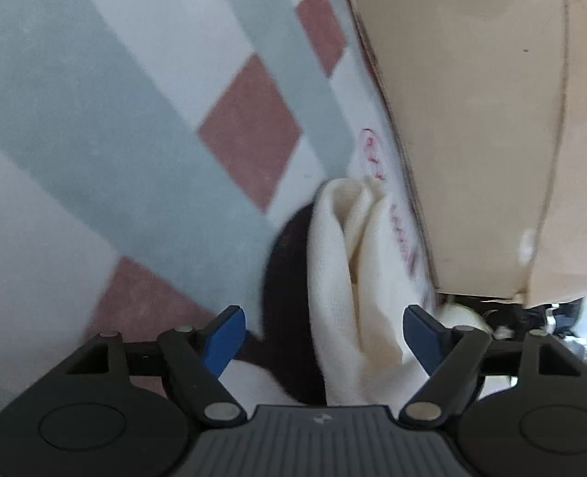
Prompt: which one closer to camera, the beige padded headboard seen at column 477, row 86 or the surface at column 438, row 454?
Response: the surface at column 438, row 454

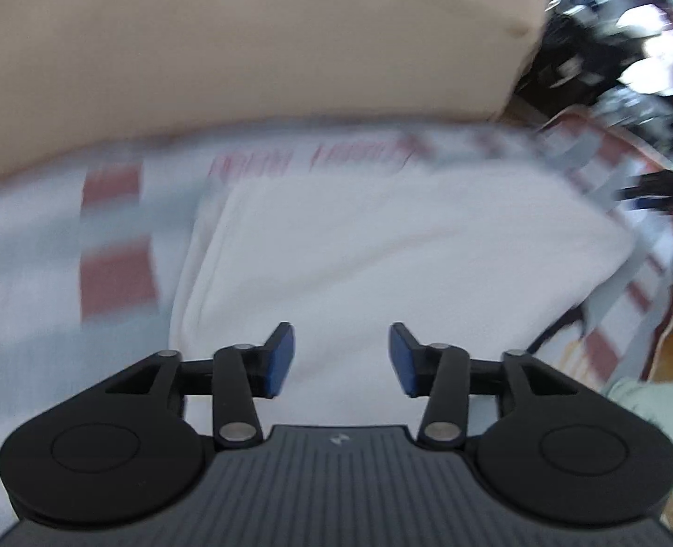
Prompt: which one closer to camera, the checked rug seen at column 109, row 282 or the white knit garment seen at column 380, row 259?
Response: the checked rug

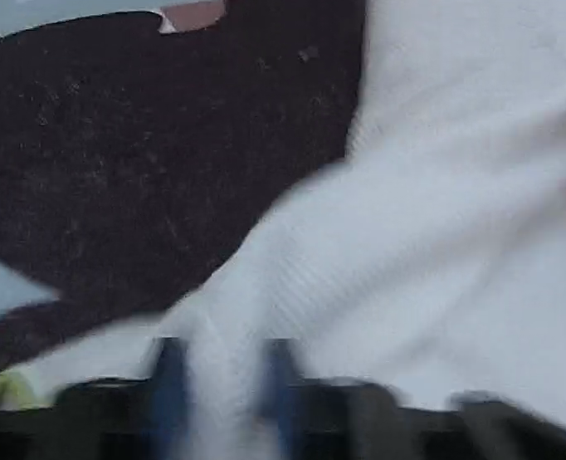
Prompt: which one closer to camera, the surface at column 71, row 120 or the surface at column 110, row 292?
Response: the surface at column 110, row 292

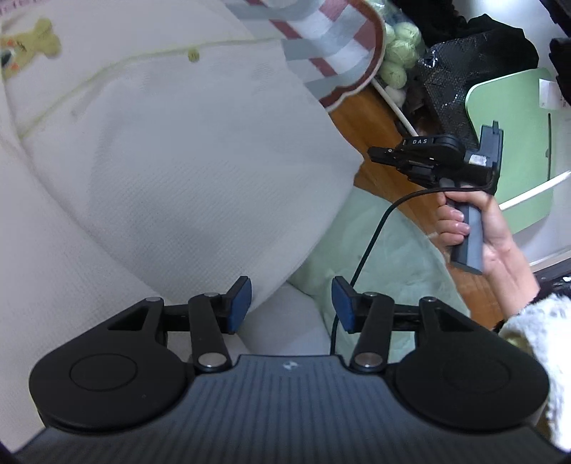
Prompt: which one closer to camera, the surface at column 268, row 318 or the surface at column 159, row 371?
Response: the surface at column 159, row 371

